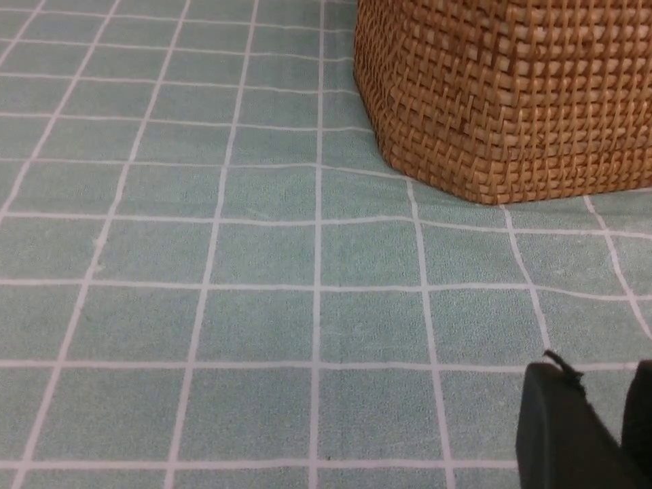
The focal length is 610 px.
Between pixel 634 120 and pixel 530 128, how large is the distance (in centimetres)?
5.5

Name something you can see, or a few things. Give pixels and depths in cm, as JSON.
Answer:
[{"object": "basket", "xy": [566, 101], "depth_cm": 27.4}]

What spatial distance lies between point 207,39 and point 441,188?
202 mm

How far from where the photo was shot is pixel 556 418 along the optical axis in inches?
3.54

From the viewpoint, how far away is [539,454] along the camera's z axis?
94 millimetres

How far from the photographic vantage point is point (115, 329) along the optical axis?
0.804ft

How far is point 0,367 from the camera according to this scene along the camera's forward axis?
0.756ft

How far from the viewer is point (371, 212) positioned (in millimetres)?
302

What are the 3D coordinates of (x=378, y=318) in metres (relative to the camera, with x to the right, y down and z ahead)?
(0.022, 0.031, 0.255)

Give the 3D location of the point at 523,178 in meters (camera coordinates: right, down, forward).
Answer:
(0.098, -0.033, 0.300)

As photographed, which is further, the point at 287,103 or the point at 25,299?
the point at 287,103

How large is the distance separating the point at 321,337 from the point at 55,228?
13.2 cm

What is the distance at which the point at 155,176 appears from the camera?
312 millimetres

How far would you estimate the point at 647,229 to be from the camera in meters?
0.30

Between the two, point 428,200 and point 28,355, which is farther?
point 428,200

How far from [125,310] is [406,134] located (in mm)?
157

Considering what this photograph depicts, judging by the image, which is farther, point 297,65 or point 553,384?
point 297,65

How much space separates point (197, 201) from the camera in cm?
30.1
